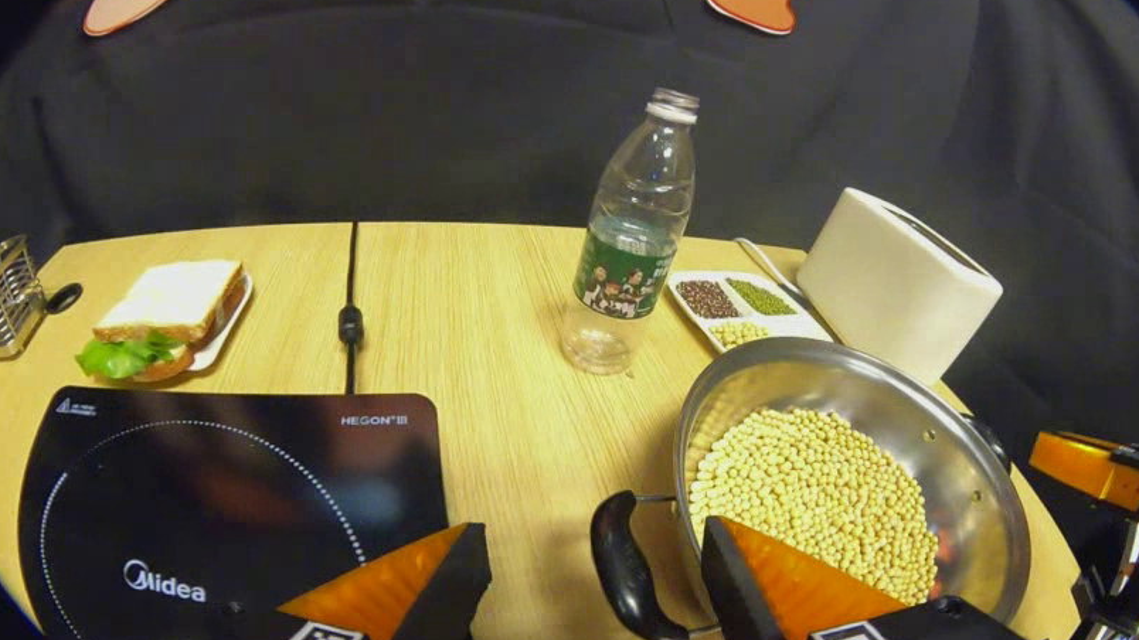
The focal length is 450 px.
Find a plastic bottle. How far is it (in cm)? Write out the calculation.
Location: (632, 245)
Endpoints: (590, 219), (678, 244)
Size in pixels = √((678 - 590)² + (244 - 219)²) = 91 px
True size ≈ 6.1 cm
Depth = focal length · true size / size in pixels = 450 · 6.1 / 91 = 30.2 cm
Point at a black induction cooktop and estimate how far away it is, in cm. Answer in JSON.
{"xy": [218, 486], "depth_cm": 15.2}
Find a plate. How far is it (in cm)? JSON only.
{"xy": [234, 316], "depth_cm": 28.6}
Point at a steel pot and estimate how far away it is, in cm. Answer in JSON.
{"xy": [962, 465], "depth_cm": 25.4}
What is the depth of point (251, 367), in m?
0.265
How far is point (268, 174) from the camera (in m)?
0.414
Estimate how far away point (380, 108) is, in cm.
40.4
